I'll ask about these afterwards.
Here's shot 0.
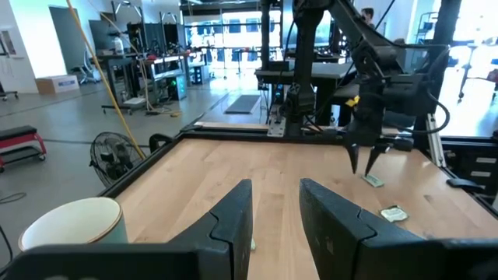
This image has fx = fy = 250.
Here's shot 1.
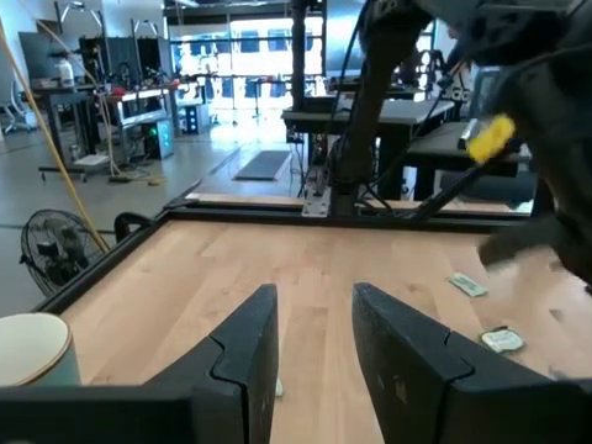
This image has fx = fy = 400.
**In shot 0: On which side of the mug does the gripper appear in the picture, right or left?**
Right

